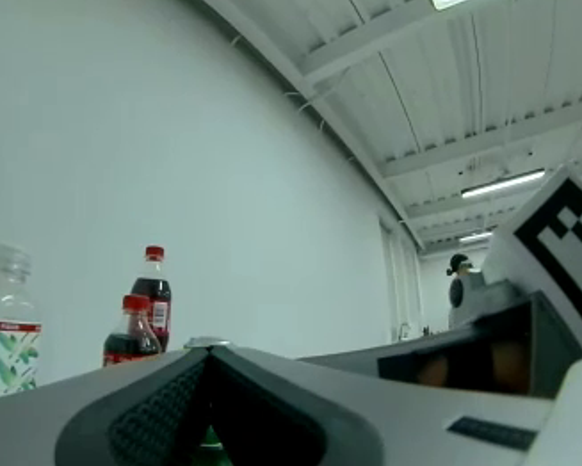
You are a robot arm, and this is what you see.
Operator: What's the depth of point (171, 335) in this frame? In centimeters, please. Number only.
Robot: 76.4
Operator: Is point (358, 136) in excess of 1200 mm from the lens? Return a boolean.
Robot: True
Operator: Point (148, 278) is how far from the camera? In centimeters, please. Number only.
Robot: 34.2
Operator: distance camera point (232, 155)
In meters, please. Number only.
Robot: 1.194
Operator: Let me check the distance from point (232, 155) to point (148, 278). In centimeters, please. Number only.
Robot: 95.5
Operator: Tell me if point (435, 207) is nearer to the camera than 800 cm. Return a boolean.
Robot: True
